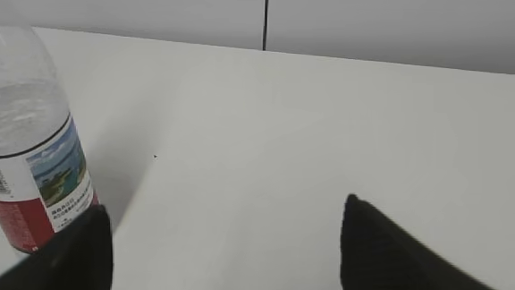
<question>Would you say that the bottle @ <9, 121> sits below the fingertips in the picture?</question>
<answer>no</answer>
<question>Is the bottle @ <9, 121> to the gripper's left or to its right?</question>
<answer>left</answer>
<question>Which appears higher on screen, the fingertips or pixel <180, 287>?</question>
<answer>the fingertips</answer>
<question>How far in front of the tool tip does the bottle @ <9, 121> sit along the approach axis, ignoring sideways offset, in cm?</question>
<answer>12.7</answer>
